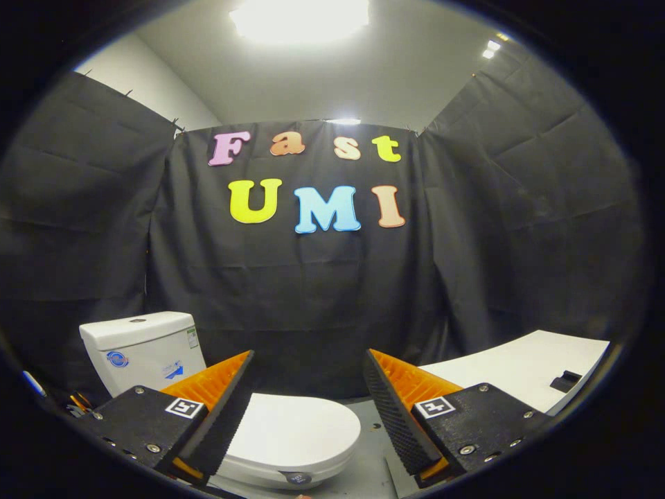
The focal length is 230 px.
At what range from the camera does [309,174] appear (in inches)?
50.93

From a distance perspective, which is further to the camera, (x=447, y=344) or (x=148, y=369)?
(x=447, y=344)

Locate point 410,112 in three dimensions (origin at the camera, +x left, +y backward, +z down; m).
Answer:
(-1.097, -2.427, -2.148)

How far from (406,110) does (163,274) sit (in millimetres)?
3347

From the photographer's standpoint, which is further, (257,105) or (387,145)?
(257,105)

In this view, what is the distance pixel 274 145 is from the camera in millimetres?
1366

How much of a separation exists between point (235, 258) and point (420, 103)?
3050mm

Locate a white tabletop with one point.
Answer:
(519, 371)

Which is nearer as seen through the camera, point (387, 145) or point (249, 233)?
point (249, 233)

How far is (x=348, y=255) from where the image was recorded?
1.16 meters

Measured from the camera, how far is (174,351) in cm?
40.3

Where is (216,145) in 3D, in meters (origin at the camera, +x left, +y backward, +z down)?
(0.815, -1.319, -0.871)

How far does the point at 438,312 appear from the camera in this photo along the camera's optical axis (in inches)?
42.52

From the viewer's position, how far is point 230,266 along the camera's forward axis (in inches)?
42.81

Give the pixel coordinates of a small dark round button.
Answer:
[297,478]

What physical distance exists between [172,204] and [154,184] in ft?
0.83

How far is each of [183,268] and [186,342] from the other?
2.400ft

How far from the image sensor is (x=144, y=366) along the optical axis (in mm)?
288

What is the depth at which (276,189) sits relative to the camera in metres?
1.25
